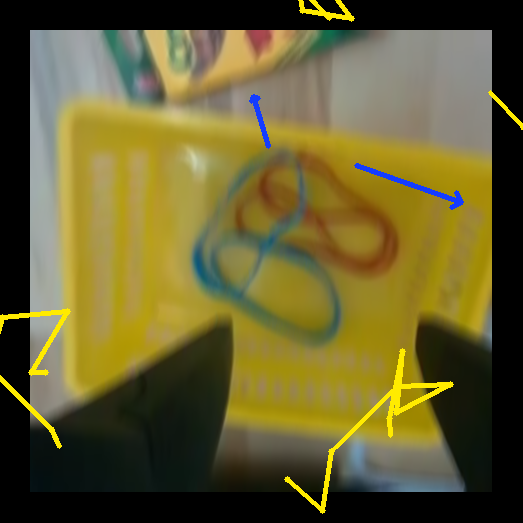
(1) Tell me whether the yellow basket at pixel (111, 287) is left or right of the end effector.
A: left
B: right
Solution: A
